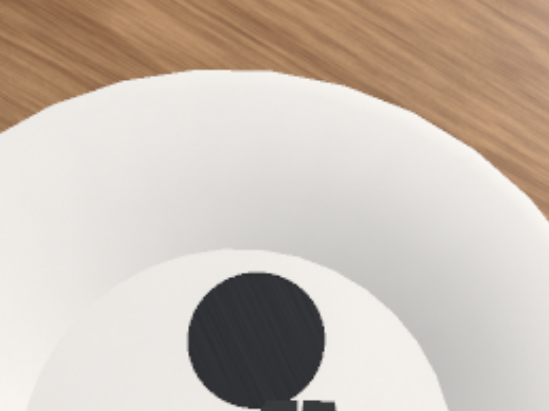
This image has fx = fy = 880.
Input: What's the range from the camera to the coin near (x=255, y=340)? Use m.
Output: Close to 0.167 m.
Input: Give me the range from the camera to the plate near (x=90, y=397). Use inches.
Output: It's about 6.8 in away.
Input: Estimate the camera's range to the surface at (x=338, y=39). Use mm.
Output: Somewhere near 169 mm.
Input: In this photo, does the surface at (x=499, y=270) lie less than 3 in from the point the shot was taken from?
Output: no
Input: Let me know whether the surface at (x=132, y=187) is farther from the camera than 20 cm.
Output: no
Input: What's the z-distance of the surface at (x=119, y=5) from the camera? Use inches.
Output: Close to 6.8 in.
